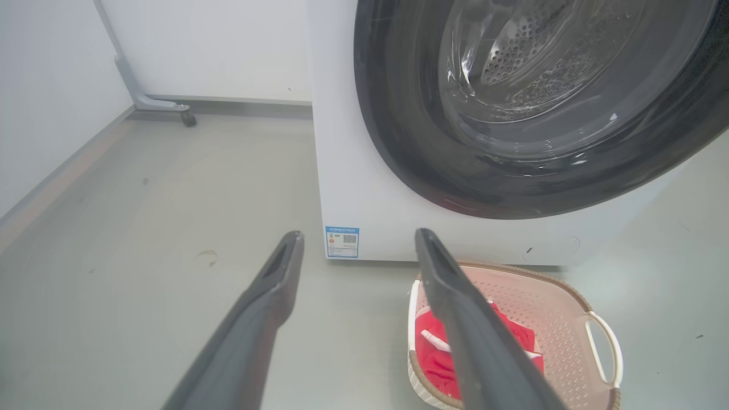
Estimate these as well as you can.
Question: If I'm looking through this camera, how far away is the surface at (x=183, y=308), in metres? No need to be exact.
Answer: It's 0.59 metres away.

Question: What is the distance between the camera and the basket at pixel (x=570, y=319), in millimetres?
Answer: The depth is 475 millimetres.

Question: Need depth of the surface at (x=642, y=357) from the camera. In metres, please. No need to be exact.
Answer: It's roughly 0.54 metres from the lens.

